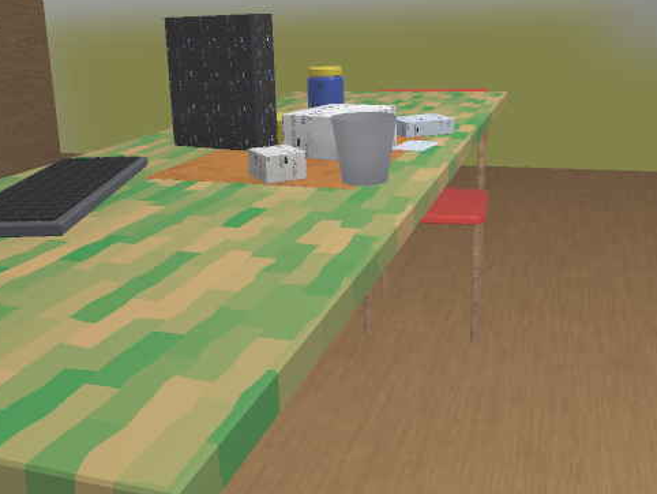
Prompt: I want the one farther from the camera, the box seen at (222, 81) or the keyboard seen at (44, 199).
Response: the box

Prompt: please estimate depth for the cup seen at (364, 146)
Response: 87.5 centimeters

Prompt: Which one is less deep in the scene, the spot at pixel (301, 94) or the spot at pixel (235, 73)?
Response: the spot at pixel (235, 73)

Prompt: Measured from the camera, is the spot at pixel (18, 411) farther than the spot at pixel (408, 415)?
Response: no

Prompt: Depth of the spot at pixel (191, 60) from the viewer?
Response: 116.4 centimeters

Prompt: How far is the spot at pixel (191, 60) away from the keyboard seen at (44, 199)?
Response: 44.7 centimeters

